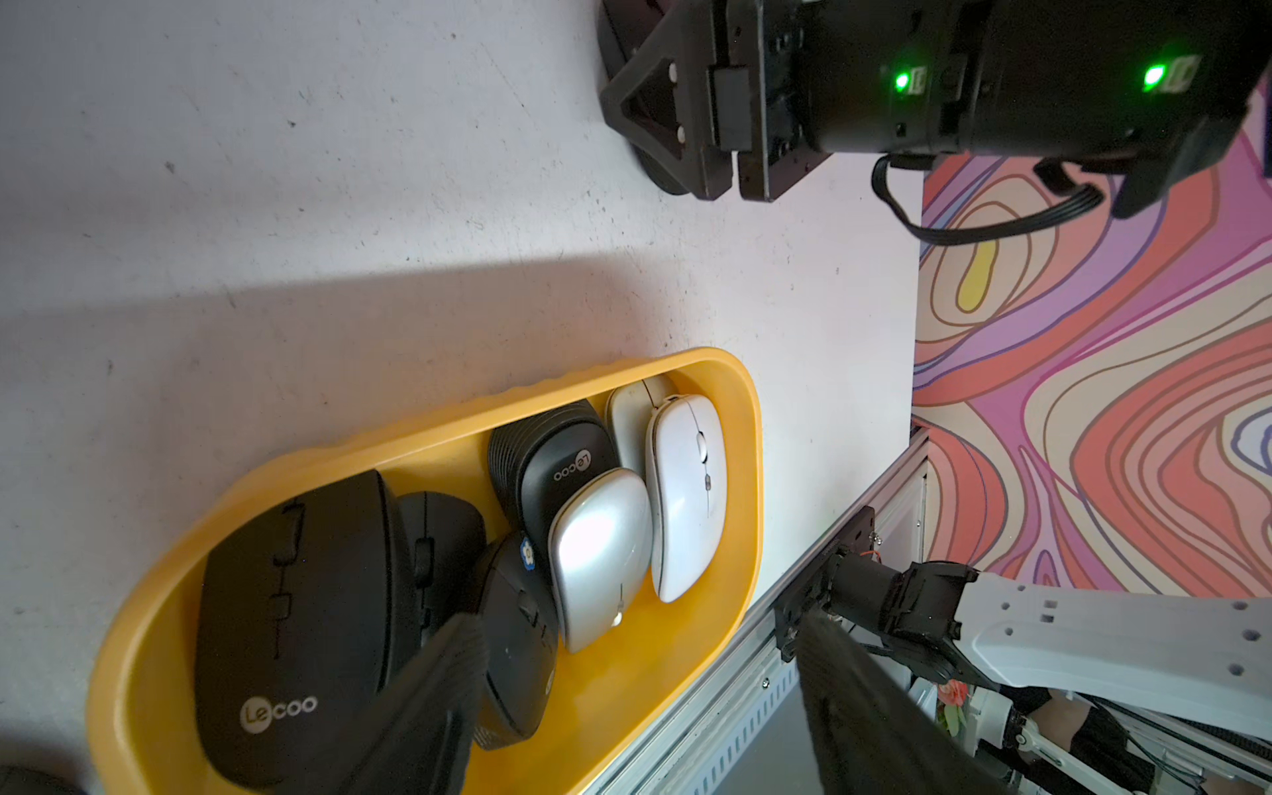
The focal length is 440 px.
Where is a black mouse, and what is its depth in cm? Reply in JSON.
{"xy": [510, 589], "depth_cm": 17.4}
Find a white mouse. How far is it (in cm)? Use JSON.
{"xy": [633, 401], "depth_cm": 24.1}
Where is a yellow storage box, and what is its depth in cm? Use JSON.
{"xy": [629, 674], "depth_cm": 23.1}
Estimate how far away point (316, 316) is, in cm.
16.0
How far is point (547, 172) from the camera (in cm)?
20.8
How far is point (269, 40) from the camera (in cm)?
14.2
